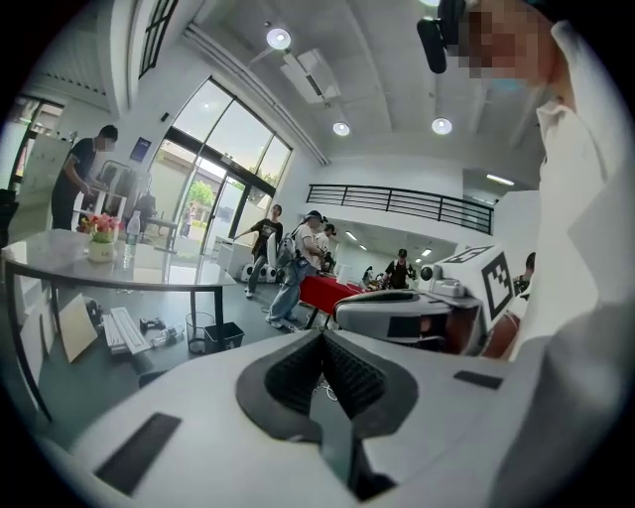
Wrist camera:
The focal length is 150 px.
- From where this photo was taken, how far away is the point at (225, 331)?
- 101 centimetres
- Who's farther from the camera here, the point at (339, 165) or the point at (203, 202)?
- The point at (339, 165)
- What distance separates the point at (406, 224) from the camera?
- 386 centimetres
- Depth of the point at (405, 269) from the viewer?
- 285 centimetres
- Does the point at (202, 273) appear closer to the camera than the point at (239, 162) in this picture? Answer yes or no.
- Yes
